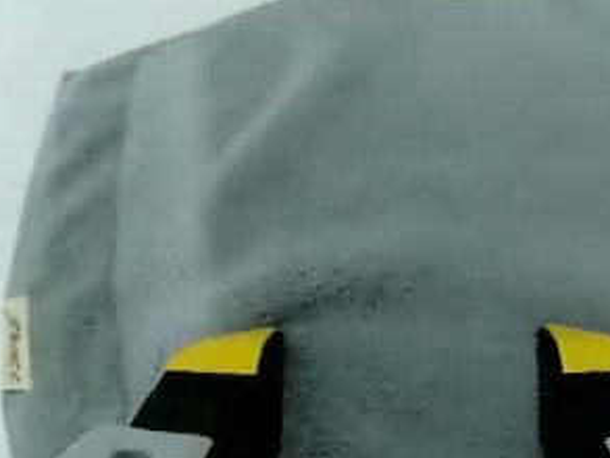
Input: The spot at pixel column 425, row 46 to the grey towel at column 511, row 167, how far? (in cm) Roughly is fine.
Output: 8 cm.
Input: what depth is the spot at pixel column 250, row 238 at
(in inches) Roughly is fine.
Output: 6 in.
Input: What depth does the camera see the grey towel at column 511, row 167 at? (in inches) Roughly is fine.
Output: 6 in.
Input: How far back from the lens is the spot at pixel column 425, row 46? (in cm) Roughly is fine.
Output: 20 cm.
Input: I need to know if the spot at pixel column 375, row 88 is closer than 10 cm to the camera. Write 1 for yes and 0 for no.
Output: 0
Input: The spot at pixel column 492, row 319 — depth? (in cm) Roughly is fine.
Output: 12 cm.
